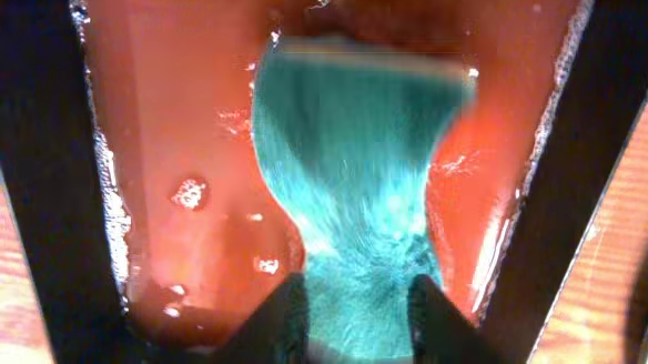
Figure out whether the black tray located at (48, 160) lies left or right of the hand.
left
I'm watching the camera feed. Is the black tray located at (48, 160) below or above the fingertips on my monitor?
above
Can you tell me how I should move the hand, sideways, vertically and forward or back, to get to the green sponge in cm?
0.2 cm to the right / 4.3 cm up / 2.9 cm forward
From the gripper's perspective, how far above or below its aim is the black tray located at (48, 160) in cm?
1.8 cm up
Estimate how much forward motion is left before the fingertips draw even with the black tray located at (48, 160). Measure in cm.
roughly 4.3 cm
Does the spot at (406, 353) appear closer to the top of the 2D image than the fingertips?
no
